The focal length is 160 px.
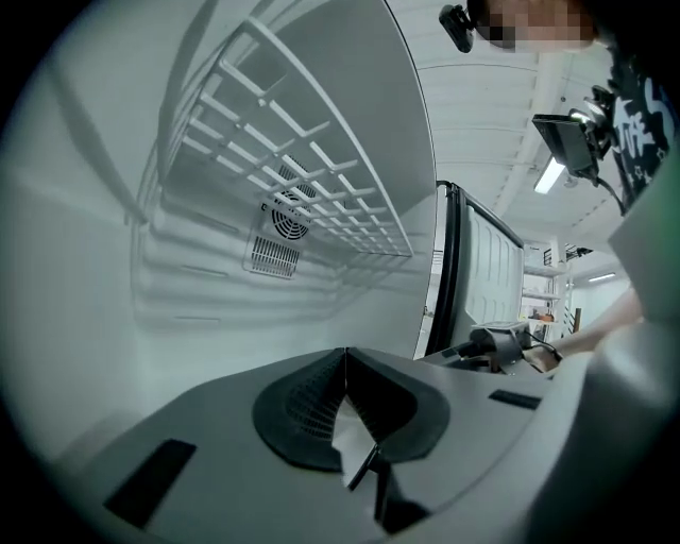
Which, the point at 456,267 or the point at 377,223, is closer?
the point at 377,223

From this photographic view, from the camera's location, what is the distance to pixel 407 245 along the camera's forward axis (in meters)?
0.254

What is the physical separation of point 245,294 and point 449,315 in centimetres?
34.5

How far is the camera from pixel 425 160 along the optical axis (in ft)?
0.760

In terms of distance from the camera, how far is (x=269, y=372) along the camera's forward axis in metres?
0.072

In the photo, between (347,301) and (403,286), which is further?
(347,301)

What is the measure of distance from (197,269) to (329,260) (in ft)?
0.828

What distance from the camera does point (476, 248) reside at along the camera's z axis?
12.04 inches

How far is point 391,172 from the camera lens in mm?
275

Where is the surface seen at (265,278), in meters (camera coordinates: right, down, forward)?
(-0.118, 0.012, 0.230)

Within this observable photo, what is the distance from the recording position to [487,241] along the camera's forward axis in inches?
12.65

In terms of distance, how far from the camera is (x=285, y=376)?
6.9cm

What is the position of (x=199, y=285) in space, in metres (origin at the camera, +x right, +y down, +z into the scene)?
(-0.168, 0.017, 0.151)

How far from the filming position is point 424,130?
0.175 meters

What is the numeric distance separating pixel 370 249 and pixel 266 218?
207mm

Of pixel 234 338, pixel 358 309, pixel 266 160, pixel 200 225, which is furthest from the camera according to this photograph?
pixel 358 309

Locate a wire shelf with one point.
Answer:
(320, 192)

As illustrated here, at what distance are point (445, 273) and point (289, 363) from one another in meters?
0.302
